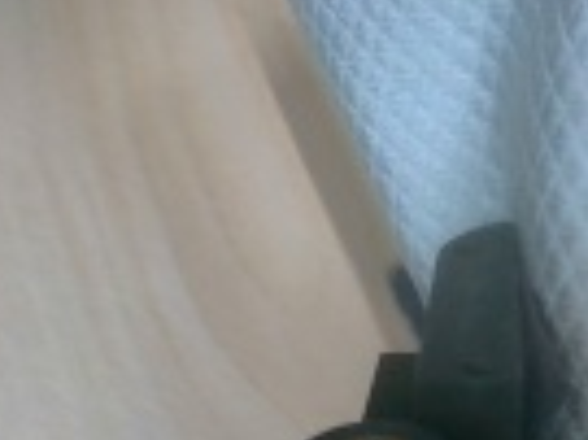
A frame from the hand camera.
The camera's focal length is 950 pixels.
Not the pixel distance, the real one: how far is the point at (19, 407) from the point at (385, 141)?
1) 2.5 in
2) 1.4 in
1
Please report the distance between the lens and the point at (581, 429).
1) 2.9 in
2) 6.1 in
1
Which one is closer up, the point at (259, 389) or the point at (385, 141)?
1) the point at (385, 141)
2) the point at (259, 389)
1
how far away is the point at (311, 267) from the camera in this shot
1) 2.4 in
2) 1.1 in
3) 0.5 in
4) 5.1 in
4
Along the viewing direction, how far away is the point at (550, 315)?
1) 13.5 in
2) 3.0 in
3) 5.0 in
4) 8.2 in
2
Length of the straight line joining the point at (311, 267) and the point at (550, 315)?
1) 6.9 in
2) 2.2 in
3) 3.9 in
2
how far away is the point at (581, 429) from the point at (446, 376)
0.5 in.
